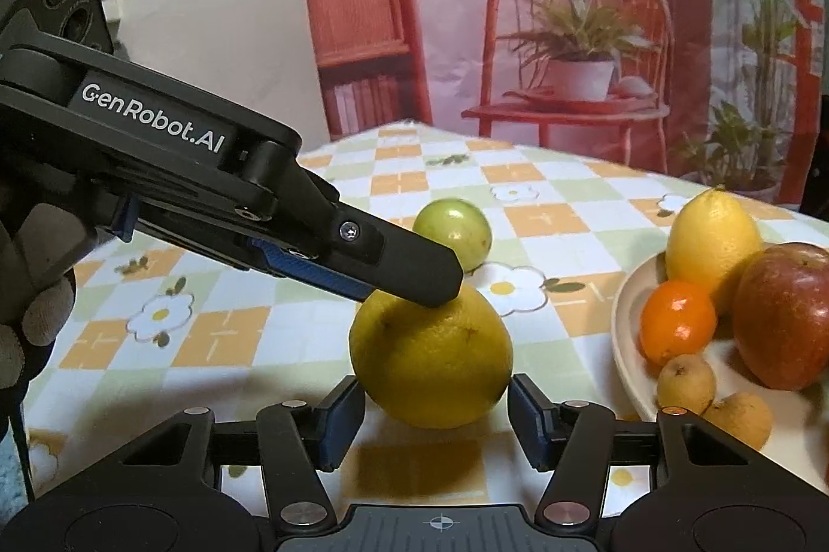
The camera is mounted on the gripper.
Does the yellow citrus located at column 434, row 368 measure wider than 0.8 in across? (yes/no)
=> yes
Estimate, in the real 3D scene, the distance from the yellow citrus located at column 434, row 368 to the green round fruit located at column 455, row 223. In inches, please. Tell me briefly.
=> Roughly 5.5 in in a straight line.
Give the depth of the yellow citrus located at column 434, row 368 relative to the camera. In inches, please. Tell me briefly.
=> I'd estimate 4.9 in.
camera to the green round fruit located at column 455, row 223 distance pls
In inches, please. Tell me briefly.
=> I'd say 9.9 in.
